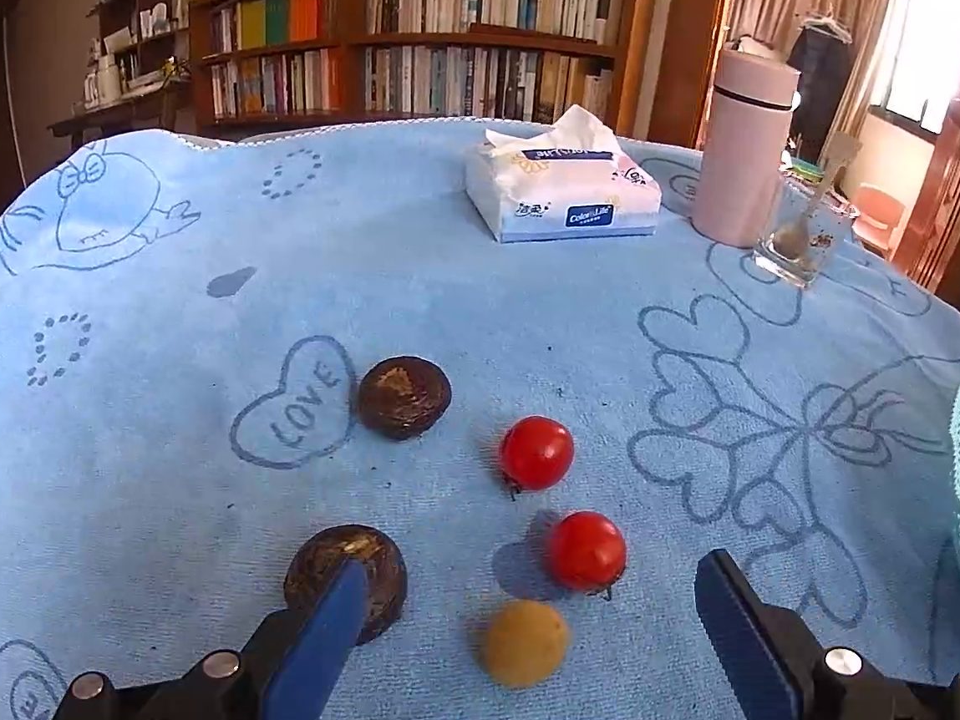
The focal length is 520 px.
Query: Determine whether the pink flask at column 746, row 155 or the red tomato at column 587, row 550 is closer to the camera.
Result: The red tomato.
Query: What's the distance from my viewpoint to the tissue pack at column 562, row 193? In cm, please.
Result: I'd say 31.7 centimetres.
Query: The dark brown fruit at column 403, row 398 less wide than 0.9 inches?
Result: No.
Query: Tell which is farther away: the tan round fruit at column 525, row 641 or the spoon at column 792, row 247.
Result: I think the spoon.
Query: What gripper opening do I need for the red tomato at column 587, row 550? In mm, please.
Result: About 28 millimetres.
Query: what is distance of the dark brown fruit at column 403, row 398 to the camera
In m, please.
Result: I'd estimate 0.200 metres.
